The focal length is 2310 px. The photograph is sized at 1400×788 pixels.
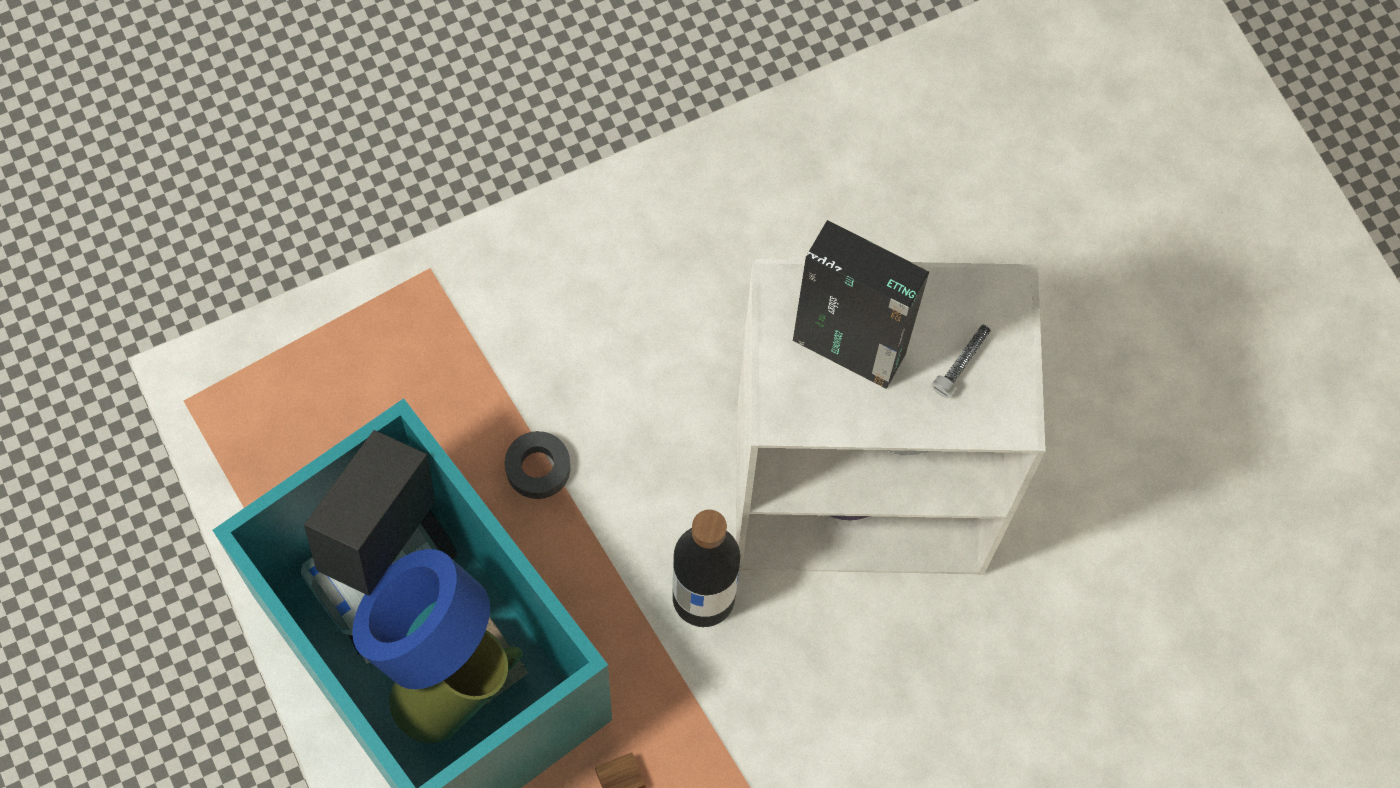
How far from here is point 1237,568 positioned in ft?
7.285

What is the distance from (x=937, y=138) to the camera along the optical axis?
7.784 feet

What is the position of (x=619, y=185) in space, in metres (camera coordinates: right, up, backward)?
(-0.082, 0.212, -2.347)

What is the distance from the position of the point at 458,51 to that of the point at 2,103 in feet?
1.982

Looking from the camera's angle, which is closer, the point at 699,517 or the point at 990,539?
the point at 699,517

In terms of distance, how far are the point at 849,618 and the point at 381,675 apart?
0.444 meters

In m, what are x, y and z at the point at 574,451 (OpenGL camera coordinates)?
(-0.122, -0.056, -2.248)

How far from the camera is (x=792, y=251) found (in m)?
2.326

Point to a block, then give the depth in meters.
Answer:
[370,512], 1.960 meters

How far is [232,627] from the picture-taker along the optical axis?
110.78 inches

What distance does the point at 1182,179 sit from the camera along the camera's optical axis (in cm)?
236.2

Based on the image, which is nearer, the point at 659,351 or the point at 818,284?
the point at 818,284

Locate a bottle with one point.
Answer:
[705,571]

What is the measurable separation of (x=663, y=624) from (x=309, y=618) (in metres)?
0.334

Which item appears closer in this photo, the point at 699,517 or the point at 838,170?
the point at 699,517

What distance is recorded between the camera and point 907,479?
6.719 feet

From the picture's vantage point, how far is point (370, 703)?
7.062 feet

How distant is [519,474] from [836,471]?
1.109 ft

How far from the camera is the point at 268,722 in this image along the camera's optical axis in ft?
9.102
